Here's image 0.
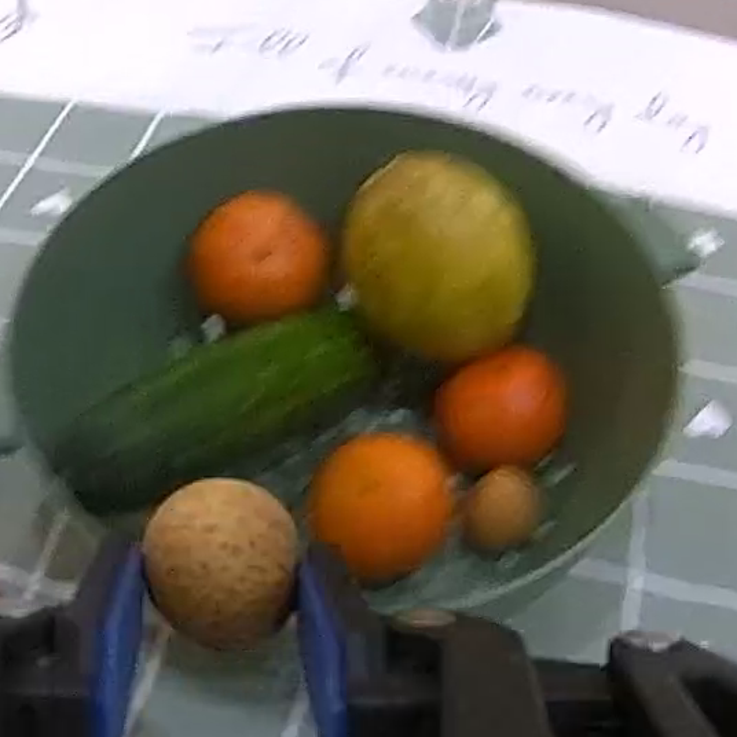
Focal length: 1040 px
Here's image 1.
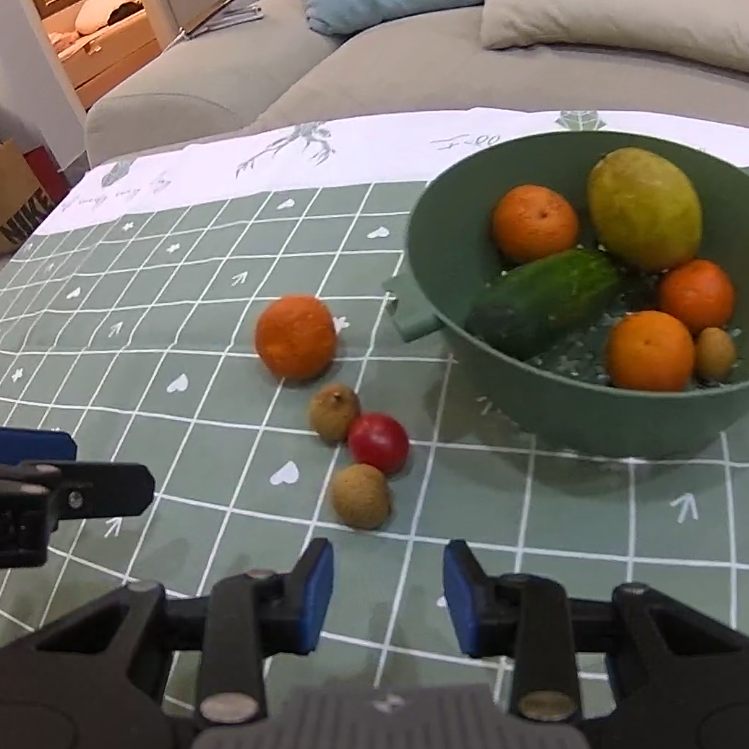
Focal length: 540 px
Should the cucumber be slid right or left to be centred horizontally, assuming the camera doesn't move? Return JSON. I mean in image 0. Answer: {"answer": "right"}
